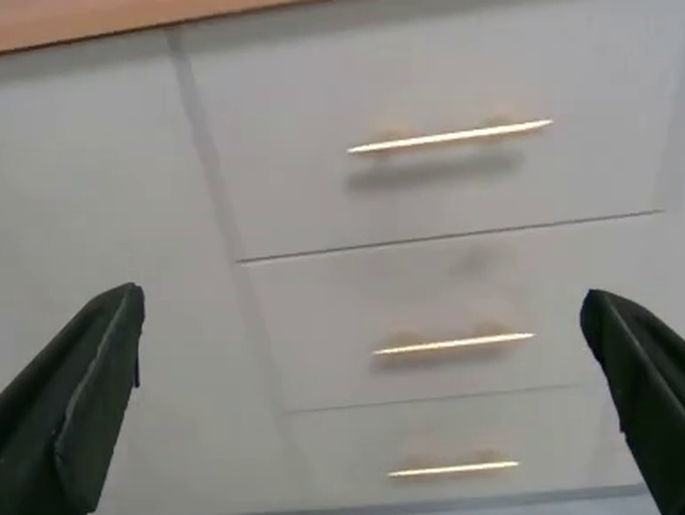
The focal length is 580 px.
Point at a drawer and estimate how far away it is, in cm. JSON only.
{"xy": [332, 77], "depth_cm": 44.8}
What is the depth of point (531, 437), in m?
0.71
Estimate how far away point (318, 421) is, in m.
0.69
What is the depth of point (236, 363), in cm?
64.0
